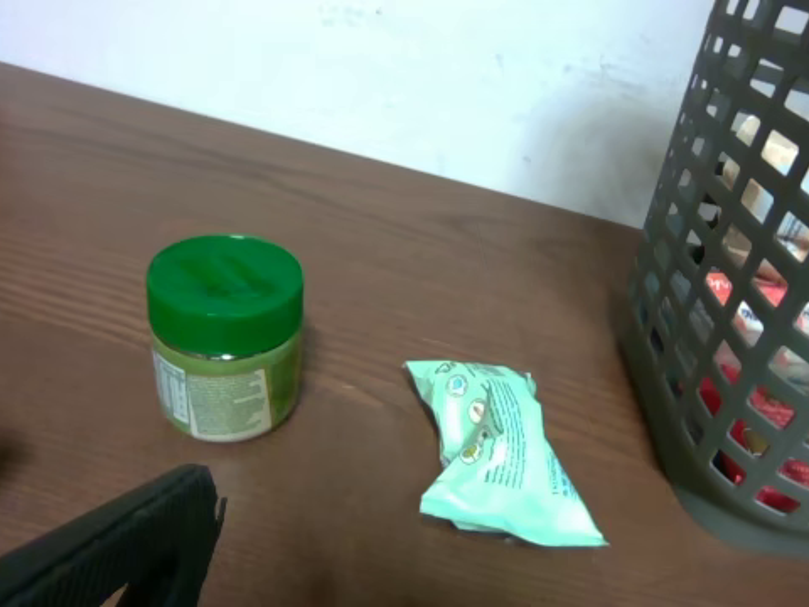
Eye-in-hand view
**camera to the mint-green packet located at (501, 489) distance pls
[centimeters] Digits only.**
24.0

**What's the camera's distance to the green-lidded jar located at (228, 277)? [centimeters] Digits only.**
24.4

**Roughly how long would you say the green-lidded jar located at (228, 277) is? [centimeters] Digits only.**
9.9

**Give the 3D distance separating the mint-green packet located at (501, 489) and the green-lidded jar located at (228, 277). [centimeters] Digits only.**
15.4

